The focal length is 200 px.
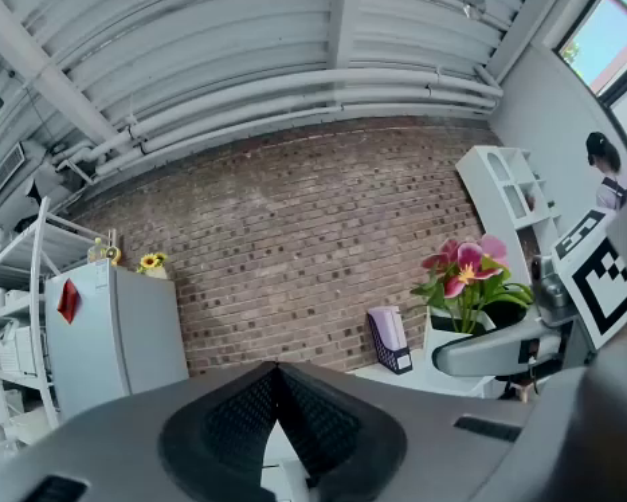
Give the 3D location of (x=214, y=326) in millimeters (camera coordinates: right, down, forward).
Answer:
(-597, 466, 1088)

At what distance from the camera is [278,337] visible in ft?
3.648

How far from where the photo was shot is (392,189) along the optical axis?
1457mm

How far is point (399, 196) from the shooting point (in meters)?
1.446

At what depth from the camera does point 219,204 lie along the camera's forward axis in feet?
4.277

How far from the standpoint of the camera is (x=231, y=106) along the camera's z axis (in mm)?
1187

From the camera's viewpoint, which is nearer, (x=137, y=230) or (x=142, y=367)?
(x=142, y=367)

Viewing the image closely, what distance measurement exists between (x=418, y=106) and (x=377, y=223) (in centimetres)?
128.3

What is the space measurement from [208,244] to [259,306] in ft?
1.754

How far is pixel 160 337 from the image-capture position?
2.569 ft

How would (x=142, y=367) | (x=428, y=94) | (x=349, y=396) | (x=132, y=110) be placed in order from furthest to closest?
(x=428, y=94), (x=132, y=110), (x=142, y=367), (x=349, y=396)

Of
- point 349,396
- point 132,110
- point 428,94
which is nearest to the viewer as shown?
point 349,396

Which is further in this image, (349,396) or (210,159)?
(210,159)

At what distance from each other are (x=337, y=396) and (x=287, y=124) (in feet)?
6.086

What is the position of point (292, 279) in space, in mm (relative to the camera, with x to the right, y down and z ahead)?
(-128, 175, 1210)

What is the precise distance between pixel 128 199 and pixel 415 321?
2386 millimetres

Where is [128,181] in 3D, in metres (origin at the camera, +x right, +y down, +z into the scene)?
(-1.608, -0.649, 1.307)

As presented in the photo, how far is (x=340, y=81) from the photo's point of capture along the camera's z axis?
4.077 ft

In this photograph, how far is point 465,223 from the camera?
4.778 ft

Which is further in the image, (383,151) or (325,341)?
(383,151)

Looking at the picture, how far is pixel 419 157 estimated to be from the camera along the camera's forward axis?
1.584m

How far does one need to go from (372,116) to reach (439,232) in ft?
3.870

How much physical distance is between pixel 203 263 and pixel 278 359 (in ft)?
2.512
